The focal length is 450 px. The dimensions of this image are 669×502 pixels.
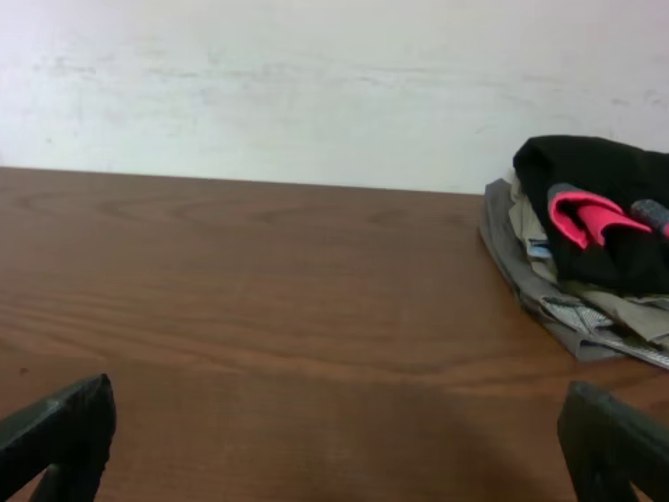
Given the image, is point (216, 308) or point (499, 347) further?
point (216, 308)

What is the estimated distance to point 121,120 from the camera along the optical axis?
60.8cm

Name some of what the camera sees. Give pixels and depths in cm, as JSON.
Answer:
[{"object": "pale wall", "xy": [312, 70], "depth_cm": 54.6}]

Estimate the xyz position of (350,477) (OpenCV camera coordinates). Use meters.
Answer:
(0.009, 0.131, 0.261)

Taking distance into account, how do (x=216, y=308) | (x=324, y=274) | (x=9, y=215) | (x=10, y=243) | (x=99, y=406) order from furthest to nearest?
1. (x=9, y=215)
2. (x=10, y=243)
3. (x=324, y=274)
4. (x=216, y=308)
5. (x=99, y=406)

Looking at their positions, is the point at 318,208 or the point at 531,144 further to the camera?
the point at 318,208

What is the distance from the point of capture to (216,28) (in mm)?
534

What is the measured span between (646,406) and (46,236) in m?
0.571

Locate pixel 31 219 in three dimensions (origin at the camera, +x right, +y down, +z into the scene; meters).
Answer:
(-0.353, -0.036, 0.524)

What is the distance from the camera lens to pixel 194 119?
59.5 cm

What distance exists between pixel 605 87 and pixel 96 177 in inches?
26.17

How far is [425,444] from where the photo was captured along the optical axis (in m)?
0.281

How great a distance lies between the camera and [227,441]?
0.279 metres

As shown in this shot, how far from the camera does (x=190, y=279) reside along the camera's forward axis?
428 mm

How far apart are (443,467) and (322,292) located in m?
0.190

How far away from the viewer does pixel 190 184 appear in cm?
61.7

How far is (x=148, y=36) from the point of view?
54.8 centimetres

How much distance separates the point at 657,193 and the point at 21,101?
753mm
